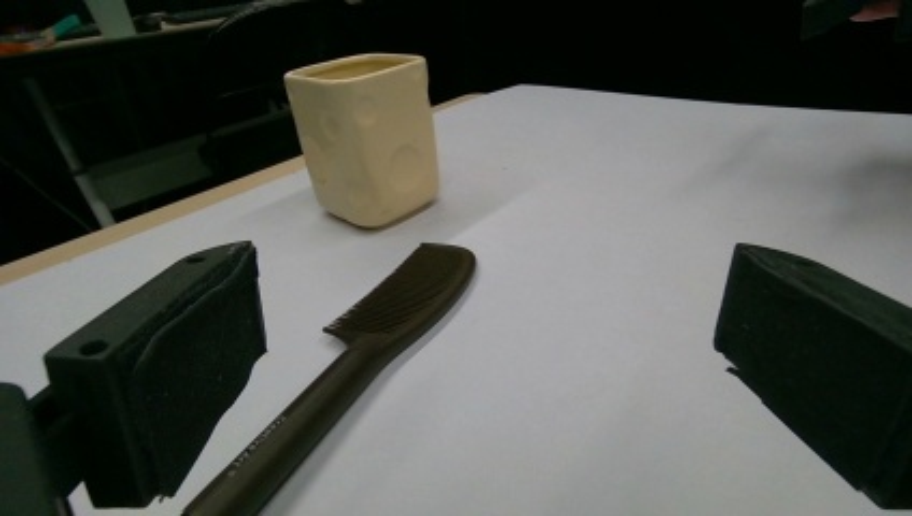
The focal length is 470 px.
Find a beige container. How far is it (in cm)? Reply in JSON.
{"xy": [360, 93], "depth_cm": 29.3}
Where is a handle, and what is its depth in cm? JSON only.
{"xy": [239, 491], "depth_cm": 16.1}
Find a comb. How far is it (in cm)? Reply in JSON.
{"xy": [403, 306], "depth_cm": 25.6}
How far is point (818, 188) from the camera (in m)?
0.349
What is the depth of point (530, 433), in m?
0.191
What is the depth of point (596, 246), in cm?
30.7
